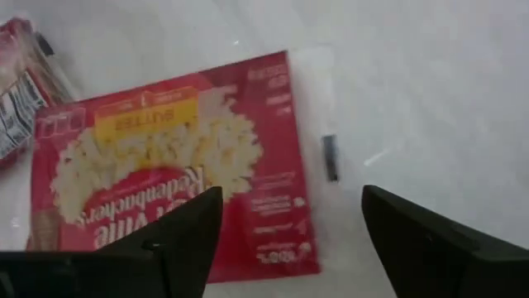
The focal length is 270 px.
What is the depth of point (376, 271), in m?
0.113
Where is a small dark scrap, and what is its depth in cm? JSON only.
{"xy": [331, 157], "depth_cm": 12.9}
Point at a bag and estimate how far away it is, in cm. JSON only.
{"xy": [173, 157], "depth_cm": 12.9}
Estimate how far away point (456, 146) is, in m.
0.117
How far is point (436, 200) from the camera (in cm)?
11.4
